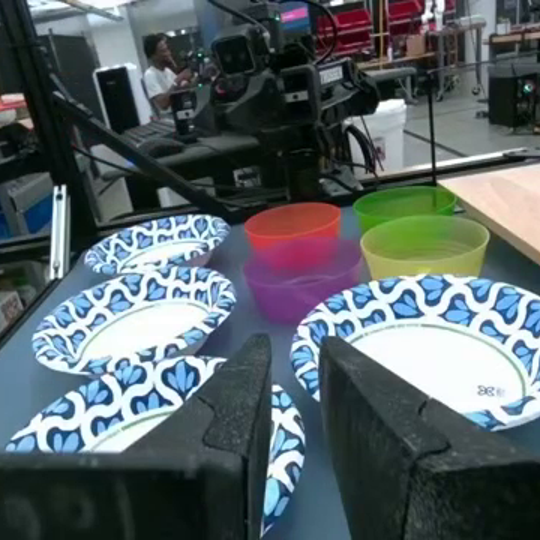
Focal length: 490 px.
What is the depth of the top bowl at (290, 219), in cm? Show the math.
Physical size ≈ 12.1 cm
Edges: (247, 232), (340, 215)
Size in the image = √((340 - 247)² + (232 - 215)²) = 95 px
Distance = focal length × physical size / size in the image = 490 × 12.1 / 95 = 62.4 cm
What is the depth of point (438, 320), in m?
0.362
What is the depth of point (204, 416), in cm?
6.9
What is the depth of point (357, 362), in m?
0.089
